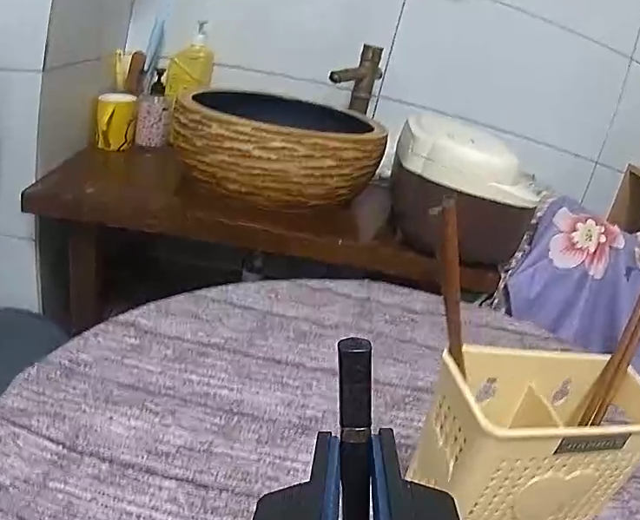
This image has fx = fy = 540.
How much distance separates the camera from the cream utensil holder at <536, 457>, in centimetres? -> 24.3 cm, roughly.
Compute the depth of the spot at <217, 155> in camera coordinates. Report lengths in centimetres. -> Looks like 81.3 cm.
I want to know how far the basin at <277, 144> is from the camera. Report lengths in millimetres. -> The camera is 785 mm from the basin at <277, 144>.
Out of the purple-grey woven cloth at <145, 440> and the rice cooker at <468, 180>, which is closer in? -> The purple-grey woven cloth is closer to the camera.
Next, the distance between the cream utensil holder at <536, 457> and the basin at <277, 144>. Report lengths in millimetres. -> Around 631 mm.
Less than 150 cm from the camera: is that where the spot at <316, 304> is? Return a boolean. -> true
